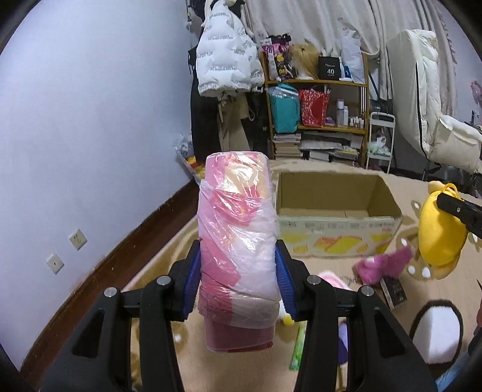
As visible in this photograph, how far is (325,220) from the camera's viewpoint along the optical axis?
0.27m

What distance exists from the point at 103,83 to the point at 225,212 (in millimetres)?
1111

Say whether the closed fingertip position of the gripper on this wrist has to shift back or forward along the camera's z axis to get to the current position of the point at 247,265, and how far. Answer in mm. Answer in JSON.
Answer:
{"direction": "back", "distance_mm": 34}

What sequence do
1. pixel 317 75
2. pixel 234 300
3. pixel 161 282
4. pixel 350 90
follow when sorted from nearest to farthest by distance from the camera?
pixel 161 282
pixel 234 300
pixel 317 75
pixel 350 90

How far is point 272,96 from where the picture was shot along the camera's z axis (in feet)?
3.46

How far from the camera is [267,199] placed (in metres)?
0.11

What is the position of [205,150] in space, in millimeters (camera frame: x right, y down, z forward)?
(-217, -299, 1178)

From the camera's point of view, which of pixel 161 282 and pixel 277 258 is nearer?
pixel 161 282

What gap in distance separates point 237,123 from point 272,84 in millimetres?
364

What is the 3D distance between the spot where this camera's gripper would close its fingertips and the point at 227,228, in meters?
0.03

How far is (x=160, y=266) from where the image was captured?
14.71 inches

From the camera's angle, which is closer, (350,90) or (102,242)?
(102,242)

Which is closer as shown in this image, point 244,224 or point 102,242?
point 244,224

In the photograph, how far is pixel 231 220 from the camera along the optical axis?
0.11 meters

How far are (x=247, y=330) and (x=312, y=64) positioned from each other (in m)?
1.33

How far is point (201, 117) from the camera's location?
3.512 feet

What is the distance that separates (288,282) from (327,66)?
128.2 centimetres

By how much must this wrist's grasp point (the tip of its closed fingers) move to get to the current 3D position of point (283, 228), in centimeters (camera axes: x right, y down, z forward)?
(7.4, 1.7, 16.7)

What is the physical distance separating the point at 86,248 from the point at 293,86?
1607 millimetres

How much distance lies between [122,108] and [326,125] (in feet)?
4.30

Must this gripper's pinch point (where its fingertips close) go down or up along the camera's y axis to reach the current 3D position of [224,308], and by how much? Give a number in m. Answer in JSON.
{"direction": "down", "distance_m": 0.027}

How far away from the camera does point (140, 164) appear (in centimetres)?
102.5

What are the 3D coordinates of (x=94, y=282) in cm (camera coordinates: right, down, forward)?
(-84.0, 49.9, 75.1)

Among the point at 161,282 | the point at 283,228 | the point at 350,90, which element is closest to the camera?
the point at 161,282

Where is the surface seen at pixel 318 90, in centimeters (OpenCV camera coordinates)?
(52.3, -69.7, 100.1)

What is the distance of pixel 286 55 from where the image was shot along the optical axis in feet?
3.00

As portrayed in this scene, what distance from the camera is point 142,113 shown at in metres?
0.95
